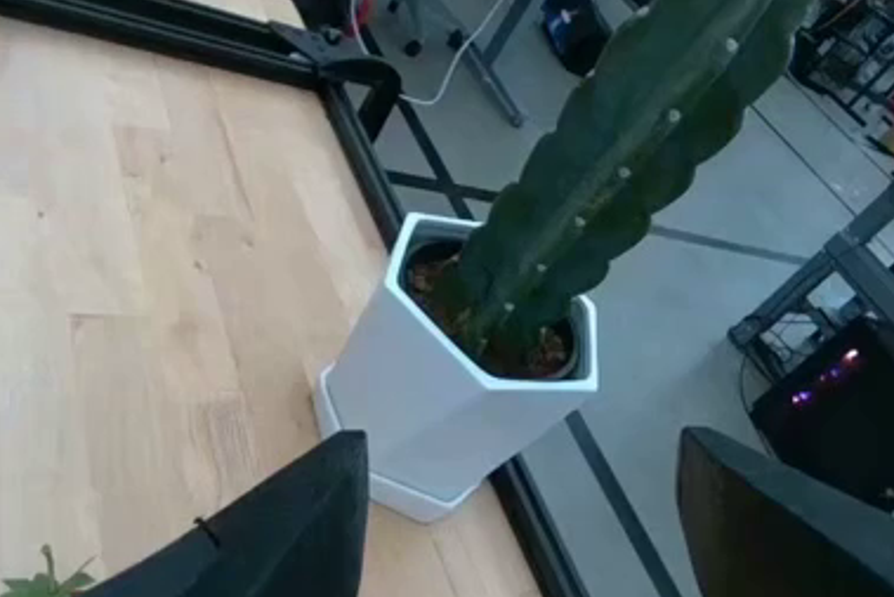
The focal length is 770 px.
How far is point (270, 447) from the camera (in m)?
0.454
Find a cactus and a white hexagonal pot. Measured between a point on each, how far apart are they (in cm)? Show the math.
Cactus: pixel (697, 53), depth ≈ 31.4 cm
White hexagonal pot: pixel (451, 418), depth ≈ 39.6 cm
Offset across the image ≈ 18.9 cm
Depth offset = 39.6 − 31.4 = 8.2 cm
Straight-line distance = √(offset across the image² + depth offset²) = √(18.9² + 8.2²) = 20.6 cm
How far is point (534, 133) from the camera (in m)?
3.303
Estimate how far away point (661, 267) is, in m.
3.033
